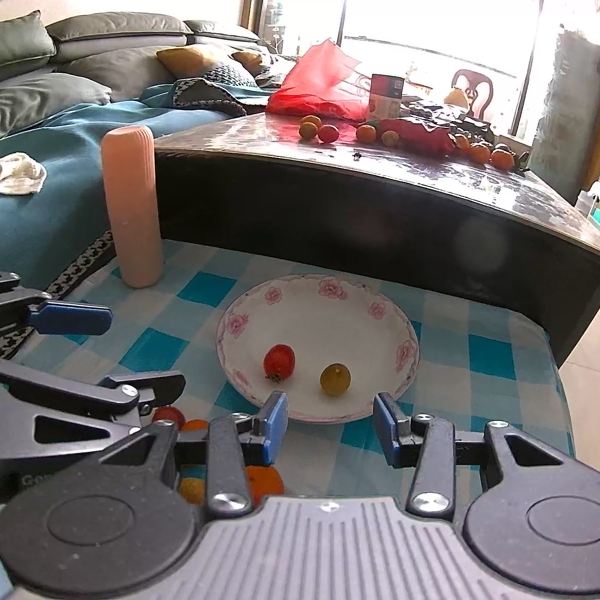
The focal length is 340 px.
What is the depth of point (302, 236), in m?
0.399
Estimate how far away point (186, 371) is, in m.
0.292
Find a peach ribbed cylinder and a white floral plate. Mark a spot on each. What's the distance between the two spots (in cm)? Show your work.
Peach ribbed cylinder: at (128, 165), depth ≈ 26.9 cm
White floral plate: at (331, 319), depth ≈ 35.0 cm
Offset in the image plane ≈ 24.9 cm
Depth offset = 35.0 − 26.9 = 8.1 cm
Total distance = √(offset in the image plane² + depth offset²) = √(24.9² + 8.1²) = 26.2 cm
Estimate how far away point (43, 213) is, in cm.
26.0
